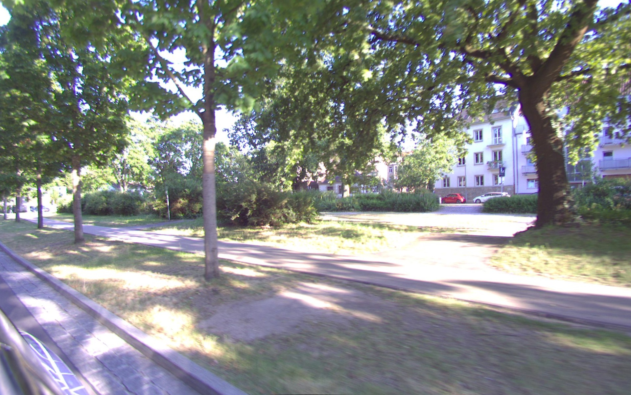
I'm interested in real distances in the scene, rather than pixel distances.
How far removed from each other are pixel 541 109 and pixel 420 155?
94.2ft

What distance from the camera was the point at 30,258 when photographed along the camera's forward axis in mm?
9119

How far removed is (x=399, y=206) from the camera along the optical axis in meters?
29.4

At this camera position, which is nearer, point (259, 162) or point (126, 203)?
point (126, 203)

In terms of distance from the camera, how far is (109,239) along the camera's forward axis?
12369 millimetres

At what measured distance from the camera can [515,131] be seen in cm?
4498

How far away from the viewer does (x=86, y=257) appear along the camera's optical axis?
8.46m

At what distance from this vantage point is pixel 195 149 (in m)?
76.9

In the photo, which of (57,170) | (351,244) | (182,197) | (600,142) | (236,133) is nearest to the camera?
(351,244)

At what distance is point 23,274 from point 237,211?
6.73 metres

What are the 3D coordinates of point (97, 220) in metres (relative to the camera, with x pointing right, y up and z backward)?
(-17.53, -1.92, -26.98)

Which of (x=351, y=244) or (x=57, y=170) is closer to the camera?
(x=351, y=244)

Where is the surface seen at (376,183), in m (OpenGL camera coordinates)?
(10.55, 1.93, -52.25)

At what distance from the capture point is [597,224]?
770 centimetres

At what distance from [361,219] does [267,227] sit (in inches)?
559

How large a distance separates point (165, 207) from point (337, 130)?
13.8 m

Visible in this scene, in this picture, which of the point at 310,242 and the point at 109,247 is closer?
the point at 310,242

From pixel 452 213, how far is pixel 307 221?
17.9 m

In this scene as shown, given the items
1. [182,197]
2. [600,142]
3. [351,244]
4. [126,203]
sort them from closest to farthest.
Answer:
[351,244], [600,142], [182,197], [126,203]

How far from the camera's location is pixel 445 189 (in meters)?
53.2

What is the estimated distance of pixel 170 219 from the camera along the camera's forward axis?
19919 millimetres

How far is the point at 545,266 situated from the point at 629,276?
101 centimetres

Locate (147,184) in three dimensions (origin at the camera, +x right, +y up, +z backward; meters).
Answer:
(-36.36, 2.57, -73.16)
